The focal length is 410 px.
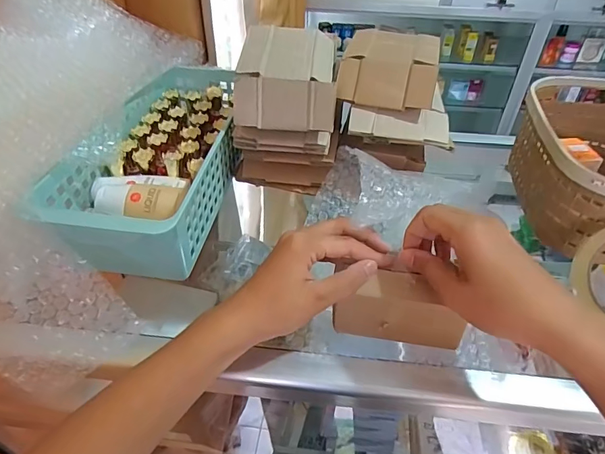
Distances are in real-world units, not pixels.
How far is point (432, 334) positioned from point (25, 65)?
0.53 metres

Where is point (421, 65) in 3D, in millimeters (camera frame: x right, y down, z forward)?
(121, -163, 419)

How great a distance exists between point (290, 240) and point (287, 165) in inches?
6.31

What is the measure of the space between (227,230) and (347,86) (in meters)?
0.56

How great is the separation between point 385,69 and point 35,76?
39.5 centimetres

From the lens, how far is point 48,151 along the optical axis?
1.235 feet

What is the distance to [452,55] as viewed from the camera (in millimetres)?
1738

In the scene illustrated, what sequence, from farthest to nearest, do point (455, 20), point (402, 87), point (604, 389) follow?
point (455, 20) > point (402, 87) > point (604, 389)

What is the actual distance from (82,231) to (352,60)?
12.10 inches

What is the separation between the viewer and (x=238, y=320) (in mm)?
293

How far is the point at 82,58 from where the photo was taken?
516 millimetres

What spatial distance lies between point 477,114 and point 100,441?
6.279ft

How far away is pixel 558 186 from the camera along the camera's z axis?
1.268 feet

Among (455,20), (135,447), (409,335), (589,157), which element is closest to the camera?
(135,447)

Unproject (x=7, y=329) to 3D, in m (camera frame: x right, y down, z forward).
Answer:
(-0.232, 0.080, 0.328)

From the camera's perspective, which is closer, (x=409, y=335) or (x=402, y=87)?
(x=409, y=335)

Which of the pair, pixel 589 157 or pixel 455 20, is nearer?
pixel 589 157

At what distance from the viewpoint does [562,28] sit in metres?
1.59

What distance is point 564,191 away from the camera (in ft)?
1.25

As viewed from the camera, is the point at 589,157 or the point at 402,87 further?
the point at 589,157

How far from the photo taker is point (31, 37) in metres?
0.51

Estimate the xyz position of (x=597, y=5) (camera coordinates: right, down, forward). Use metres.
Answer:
(1.067, -0.803, 1.485)

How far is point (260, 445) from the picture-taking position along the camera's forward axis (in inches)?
48.20
